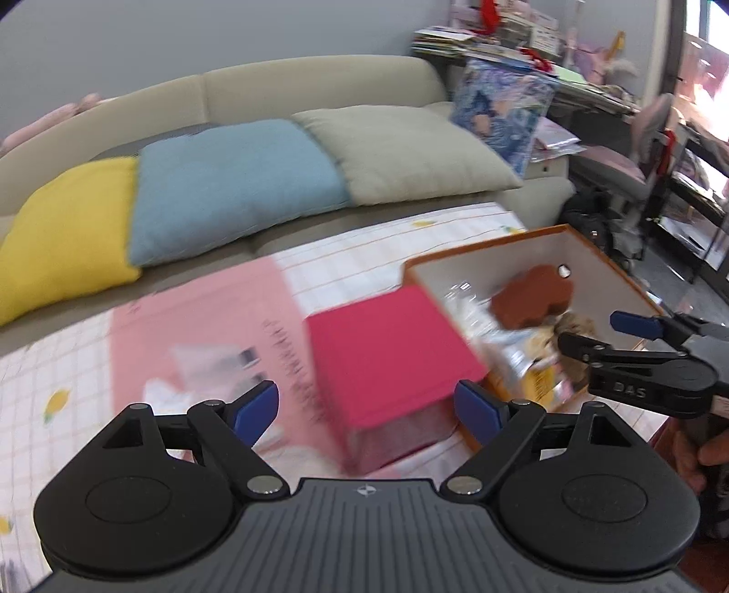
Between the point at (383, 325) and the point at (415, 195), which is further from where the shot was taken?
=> the point at (415, 195)
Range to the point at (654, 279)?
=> 123.2 cm
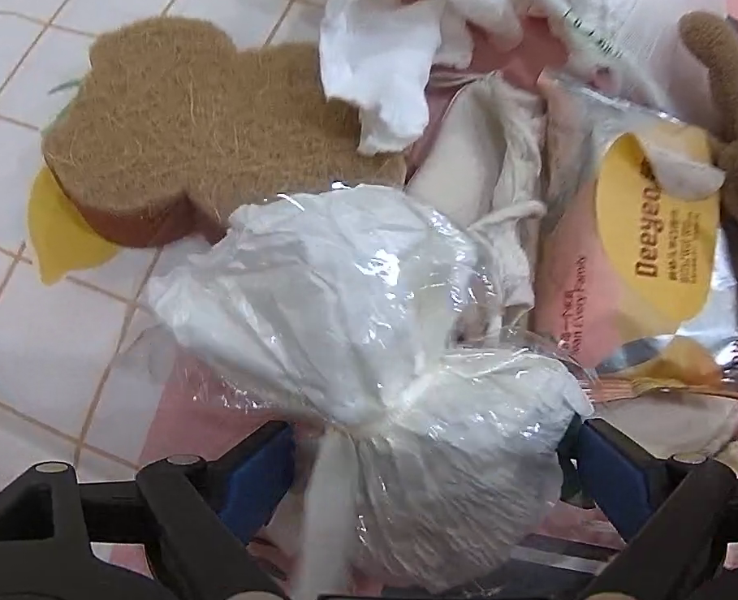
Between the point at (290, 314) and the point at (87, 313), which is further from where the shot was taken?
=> the point at (87, 313)
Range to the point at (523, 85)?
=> 24.0 cm
